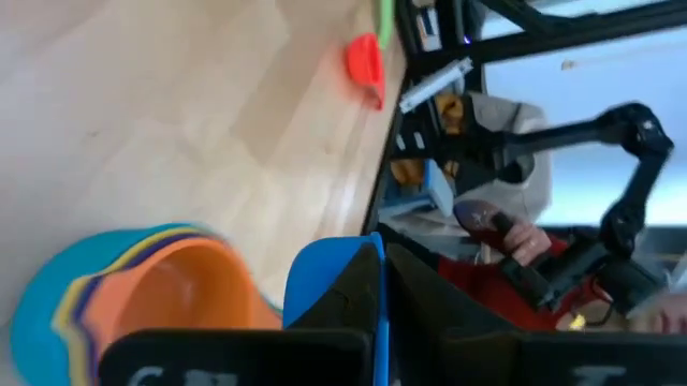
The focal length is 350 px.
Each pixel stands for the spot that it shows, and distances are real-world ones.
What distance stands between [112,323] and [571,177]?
2980 millimetres

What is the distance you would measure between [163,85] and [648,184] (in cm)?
77.1

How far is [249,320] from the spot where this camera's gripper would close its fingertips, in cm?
9.6

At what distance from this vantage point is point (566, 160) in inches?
98.12

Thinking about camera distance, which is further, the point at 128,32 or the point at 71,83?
the point at 128,32

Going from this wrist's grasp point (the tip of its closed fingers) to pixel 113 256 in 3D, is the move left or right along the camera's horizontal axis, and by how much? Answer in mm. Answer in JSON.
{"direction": "left", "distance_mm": 95}

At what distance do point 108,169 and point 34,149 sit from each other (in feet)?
0.100

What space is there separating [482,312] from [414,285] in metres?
0.016

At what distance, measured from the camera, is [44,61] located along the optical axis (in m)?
0.150

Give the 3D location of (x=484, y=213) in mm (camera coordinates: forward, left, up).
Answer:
(801, -319, -39)

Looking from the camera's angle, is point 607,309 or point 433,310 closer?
point 433,310

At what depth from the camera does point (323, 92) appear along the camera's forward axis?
1.212 feet

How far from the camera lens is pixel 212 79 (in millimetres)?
234

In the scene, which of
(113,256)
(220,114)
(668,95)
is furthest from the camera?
(668,95)

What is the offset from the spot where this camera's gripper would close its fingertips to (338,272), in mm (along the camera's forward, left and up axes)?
(3, 13, -5)

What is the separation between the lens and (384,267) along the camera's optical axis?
0.090m

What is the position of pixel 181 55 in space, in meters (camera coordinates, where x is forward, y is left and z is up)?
(0.213, 0.102, 0.088)

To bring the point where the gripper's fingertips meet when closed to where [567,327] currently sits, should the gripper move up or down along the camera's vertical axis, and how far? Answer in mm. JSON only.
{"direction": "down", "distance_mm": 218}

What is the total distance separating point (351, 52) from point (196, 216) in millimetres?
283

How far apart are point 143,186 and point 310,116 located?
190 mm

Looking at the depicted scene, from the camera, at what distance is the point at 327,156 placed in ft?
1.234

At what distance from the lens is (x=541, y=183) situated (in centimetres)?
127.7

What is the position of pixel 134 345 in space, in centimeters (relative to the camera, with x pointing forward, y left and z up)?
(3.5, 2.2, -1.5)

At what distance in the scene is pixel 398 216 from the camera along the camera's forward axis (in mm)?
1513

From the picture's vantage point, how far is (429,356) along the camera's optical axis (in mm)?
61

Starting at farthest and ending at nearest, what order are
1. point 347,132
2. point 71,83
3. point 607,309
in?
point 607,309
point 347,132
point 71,83

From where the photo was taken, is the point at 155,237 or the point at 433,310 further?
the point at 155,237
